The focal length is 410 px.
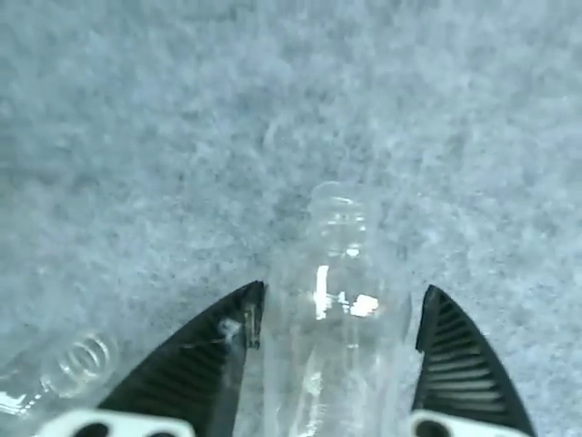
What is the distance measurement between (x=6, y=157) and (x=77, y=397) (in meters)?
0.097

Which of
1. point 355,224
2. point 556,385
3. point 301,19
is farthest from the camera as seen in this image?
point 556,385

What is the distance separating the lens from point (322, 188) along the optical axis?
12.5 cm

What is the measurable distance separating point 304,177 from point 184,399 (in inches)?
2.69

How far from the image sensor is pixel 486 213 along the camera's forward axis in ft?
0.417

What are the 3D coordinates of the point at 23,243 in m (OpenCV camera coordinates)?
(-0.091, 0.008, 0.135)

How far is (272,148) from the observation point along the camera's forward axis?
0.121m

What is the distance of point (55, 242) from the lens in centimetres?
13.5

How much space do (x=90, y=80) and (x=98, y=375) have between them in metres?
0.109

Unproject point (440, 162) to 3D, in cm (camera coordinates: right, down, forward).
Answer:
(4.1, -1.7, 12.1)

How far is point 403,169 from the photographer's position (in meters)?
0.122

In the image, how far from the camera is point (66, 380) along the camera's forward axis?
0.519ft

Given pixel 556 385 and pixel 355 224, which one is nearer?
pixel 355 224

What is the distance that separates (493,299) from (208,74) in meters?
0.115

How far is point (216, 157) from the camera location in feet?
0.401

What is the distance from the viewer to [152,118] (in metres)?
0.118

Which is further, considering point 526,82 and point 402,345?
point 402,345

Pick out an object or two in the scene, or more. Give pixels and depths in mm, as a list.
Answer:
- carpet (136,137): 120 mm
- bottle (336,237): 127 mm
